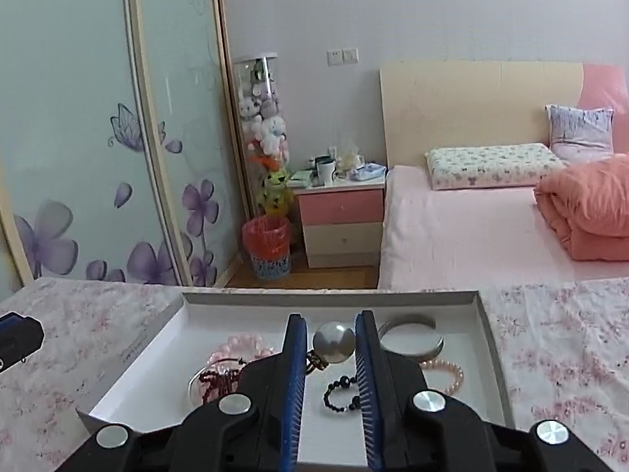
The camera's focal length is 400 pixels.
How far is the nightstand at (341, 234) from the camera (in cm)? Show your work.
True size ≈ 46.6 cm
Opposite edges: (339, 178), (343, 266)
Size in the image = √((343 - 339)² + (266 - 178)²) = 88 px
Distance = focal length × true size / size in the image = 400 × 46.6 / 88 = 211.8 cm
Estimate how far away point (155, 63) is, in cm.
153.1
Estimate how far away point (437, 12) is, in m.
1.939
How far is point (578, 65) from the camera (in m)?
1.834
